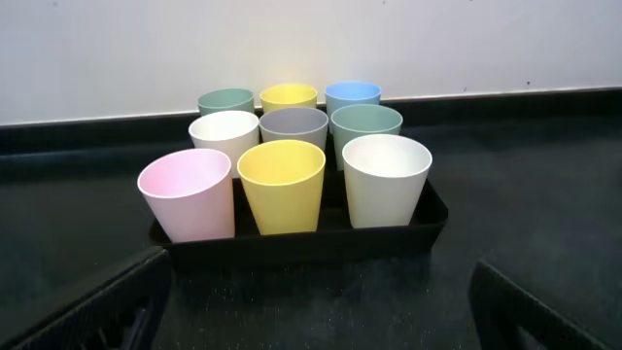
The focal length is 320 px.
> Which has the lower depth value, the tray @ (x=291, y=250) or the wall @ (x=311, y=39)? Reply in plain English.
Between the wall @ (x=311, y=39) and the tray @ (x=291, y=250), the nearer to the camera turns out to be the tray.
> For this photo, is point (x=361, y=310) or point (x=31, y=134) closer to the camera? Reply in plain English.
Of the two, point (x=361, y=310) and point (x=31, y=134), the one nearest the camera is point (x=361, y=310).
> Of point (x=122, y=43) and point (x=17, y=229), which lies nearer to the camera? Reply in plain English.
Comparing how far point (x=122, y=43) and point (x=17, y=229) are from the camera, the nearer is point (x=17, y=229).
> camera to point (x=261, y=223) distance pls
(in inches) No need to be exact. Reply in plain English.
Point (x=261, y=223) is at a depth of 11 in.
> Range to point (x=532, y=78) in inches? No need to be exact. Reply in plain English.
Point (x=532, y=78) is at a depth of 19 in.
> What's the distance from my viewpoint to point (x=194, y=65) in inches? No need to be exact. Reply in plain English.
The distance from the camera to point (x=194, y=65) is 18 in.
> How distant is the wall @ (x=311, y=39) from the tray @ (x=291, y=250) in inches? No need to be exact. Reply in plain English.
Measured in 3D, the distance from the tray @ (x=291, y=250) to the wall @ (x=311, y=39) is 12 in.
